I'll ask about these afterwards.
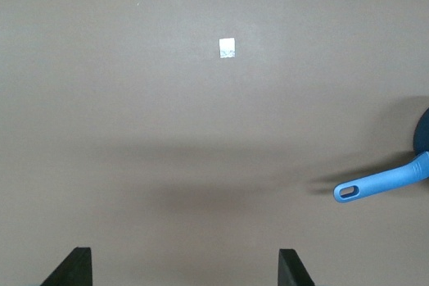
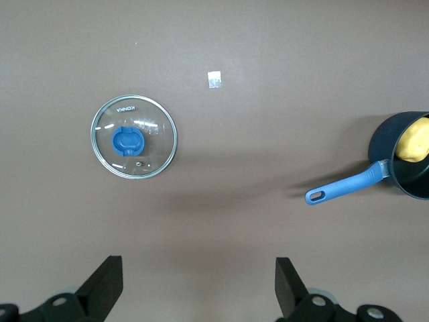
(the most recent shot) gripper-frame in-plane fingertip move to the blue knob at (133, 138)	6 inches to the left; 3 inches up
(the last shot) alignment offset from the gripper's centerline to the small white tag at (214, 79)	0 inches to the right; 8 inches up
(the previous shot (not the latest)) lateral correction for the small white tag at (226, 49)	right
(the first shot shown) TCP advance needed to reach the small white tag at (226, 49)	15 inches
